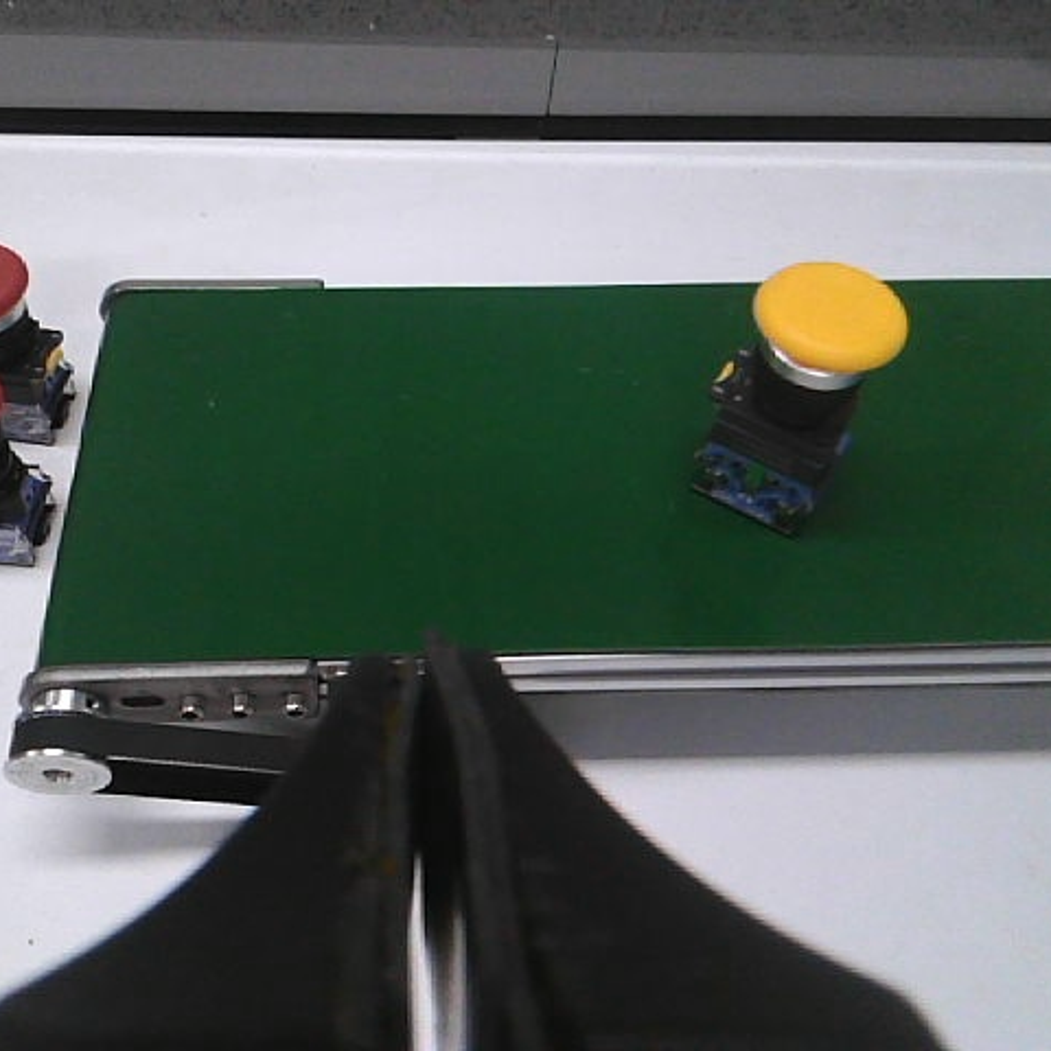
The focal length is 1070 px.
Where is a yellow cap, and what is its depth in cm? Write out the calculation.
Location: (830, 316)
Edge pixels: (756, 317), (905, 317)
Size in pixels = 905 - 756 = 149 px
Physical size: about 3.8 cm
Distance = focal length * physical size / size in pixels = 1070 * 3.8 / 149 = 27.3 cm
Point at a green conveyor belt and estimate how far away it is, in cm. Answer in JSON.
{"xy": [322, 471], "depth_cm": 33.8}
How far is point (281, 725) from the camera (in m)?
0.306
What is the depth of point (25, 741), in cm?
28.1
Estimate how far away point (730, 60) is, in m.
0.528
